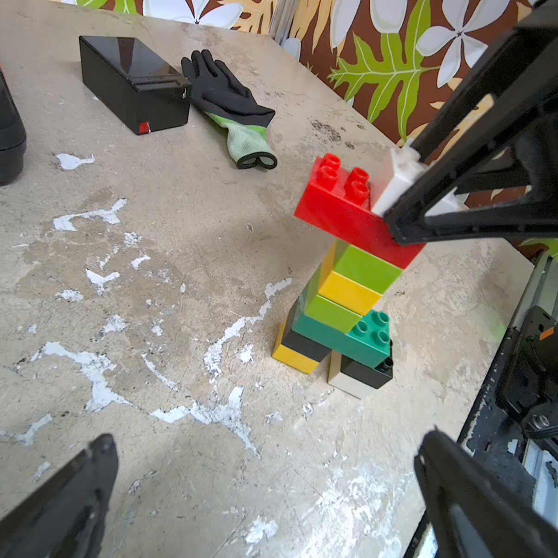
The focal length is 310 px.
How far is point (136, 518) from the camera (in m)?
0.16
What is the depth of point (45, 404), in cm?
17.2
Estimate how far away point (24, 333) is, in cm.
18.8
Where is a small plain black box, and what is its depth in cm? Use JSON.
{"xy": [137, 84], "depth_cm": 30.7}
